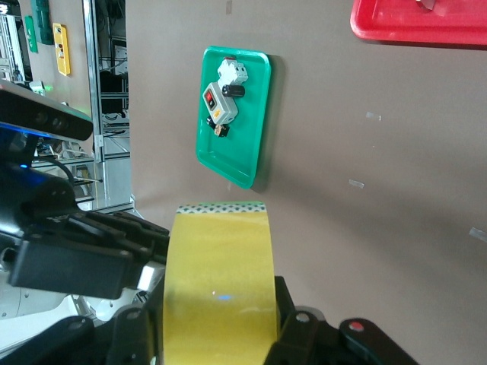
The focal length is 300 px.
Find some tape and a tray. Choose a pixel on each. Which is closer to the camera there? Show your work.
Tape: at (221, 321), depth ≈ 12.7 cm
Tray: at (230, 155), depth ≈ 82.7 cm
Comparison: 12.7 < 82.7
Closer to the camera: tape
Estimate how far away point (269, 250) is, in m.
0.140
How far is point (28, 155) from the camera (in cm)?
23.1
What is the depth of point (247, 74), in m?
0.719
